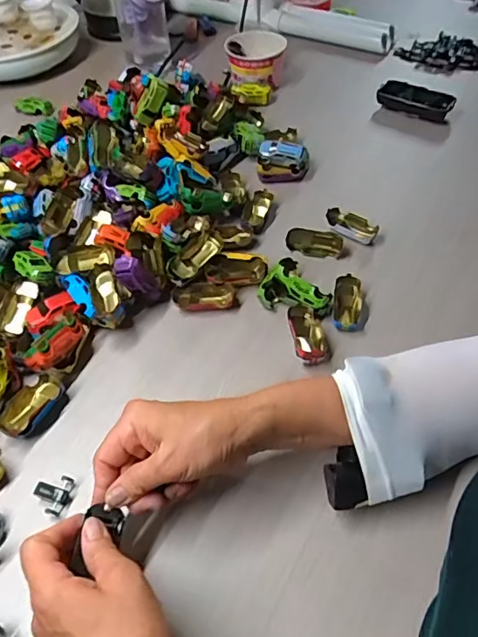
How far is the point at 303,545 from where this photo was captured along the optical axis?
0.381m

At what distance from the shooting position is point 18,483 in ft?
1.380

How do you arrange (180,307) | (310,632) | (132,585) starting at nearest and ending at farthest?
1. (132,585)
2. (310,632)
3. (180,307)

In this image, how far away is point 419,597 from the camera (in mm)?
353

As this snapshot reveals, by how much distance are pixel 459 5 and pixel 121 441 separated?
2.894 ft

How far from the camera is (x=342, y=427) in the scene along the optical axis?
366 mm

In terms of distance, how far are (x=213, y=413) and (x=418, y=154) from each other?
517 millimetres

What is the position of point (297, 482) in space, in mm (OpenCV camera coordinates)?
(48, 135, 404)

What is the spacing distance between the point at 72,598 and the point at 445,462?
280 millimetres

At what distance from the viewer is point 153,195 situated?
58.1 centimetres

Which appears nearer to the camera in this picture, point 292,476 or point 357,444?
point 357,444

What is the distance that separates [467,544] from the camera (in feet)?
0.840

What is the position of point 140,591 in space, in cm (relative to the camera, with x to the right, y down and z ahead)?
(-6.0, 16.5, 29.8)

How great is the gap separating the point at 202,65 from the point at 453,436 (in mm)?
731

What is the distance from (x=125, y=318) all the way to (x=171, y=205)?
0.147 meters

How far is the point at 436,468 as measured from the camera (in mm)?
383

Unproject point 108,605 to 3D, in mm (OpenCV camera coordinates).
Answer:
(-76, 168, 288)

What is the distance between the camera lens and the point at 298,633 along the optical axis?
1.136ft

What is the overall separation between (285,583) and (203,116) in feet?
1.949

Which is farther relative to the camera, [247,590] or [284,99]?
[284,99]

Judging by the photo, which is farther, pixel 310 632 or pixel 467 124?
pixel 467 124

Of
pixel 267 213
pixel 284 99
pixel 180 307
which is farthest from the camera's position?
pixel 284 99

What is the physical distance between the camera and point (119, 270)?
48.6cm
